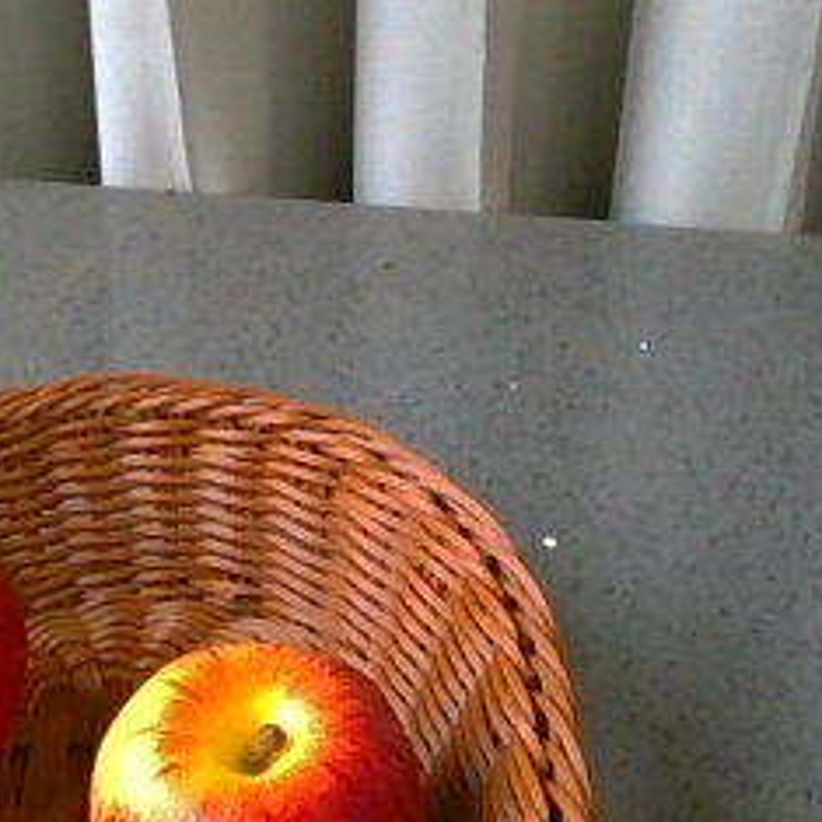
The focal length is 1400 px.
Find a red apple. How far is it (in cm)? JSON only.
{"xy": [253, 792], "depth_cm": 28.8}
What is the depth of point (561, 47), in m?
0.667
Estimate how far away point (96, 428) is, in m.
0.429
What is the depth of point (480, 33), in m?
0.632
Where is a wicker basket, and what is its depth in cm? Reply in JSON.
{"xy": [159, 512], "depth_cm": 43.4}
